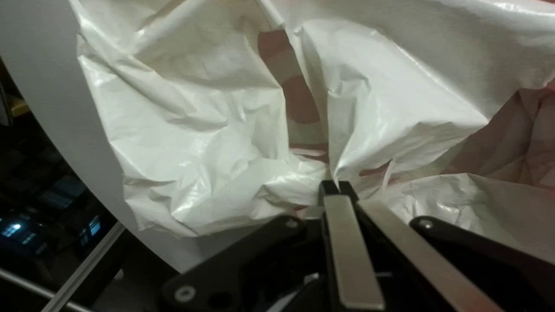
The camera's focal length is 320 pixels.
what depth is the spot at 353,258 at
A) 0.03 metres B) 0.09 metres C) 0.04 metres D) 0.06 metres
Answer:
B) 0.09 metres
Distance of the spot at 339,296 from the lens?
A) 0.03 metres B) 0.05 metres C) 0.07 metres
Answer:
C) 0.07 metres
Could you check which is nearer to the camera, the spot at 85,58 or the spot at 492,139?
A) the spot at 492,139 B) the spot at 85,58
Answer:
B) the spot at 85,58
The spot at 41,26 — depth?
A) 0.30 metres B) 0.57 metres
Answer:
A) 0.30 metres
Which of the spot at 531,261 and the spot at 55,297 is at the front, depth-wise?
A) the spot at 531,261 B) the spot at 55,297
Answer:
A) the spot at 531,261
Could you tell me how far apart the spot at 531,261 and the spot at 492,139 really are?
A) 0.08 metres B) 0.17 metres C) 0.12 metres D) 0.06 metres
Answer:
B) 0.17 metres
